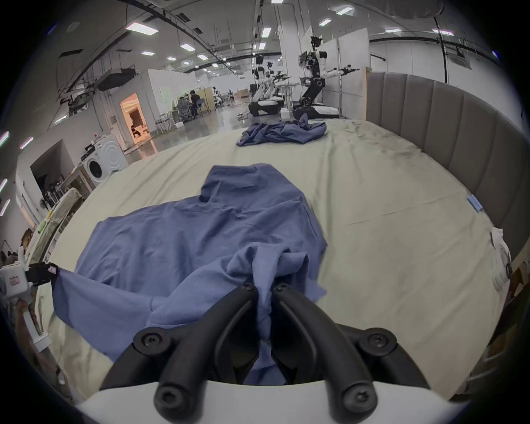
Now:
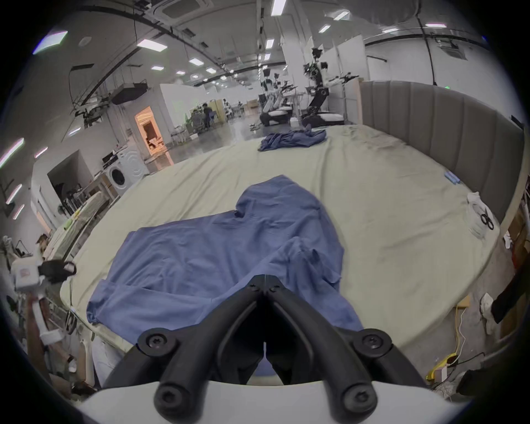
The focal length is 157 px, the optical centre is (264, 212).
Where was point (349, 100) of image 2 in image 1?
[345, 94]
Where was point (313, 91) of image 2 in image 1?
[308, 81]
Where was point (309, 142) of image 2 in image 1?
[304, 137]
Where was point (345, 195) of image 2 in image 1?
[366, 241]
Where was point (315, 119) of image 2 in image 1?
[308, 110]
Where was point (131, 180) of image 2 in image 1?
[107, 172]
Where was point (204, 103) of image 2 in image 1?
[192, 91]
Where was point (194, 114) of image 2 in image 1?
[180, 101]
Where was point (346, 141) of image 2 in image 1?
[352, 139]
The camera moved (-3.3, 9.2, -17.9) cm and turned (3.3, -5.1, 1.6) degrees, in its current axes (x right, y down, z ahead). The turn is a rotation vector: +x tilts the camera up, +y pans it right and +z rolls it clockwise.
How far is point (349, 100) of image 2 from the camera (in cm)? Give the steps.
Match in image 1: (345, 94)
Lens distortion: too large to triangulate
Depth: about 237.4 cm
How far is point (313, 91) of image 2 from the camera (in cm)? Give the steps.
Match in image 1: (308, 81)
Lens distortion: too large to triangulate
Depth: about 198.9 cm
